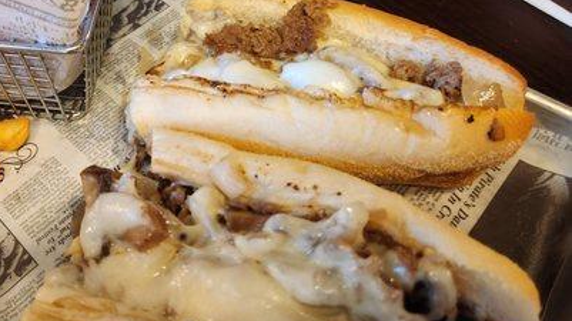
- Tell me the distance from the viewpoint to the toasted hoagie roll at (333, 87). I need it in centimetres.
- ~32.6 centimetres
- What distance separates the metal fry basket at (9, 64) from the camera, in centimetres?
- ~34.4 centimetres
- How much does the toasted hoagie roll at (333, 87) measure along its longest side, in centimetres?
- ~13.8 centimetres
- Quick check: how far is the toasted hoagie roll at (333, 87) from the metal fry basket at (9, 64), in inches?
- ~4.9 inches
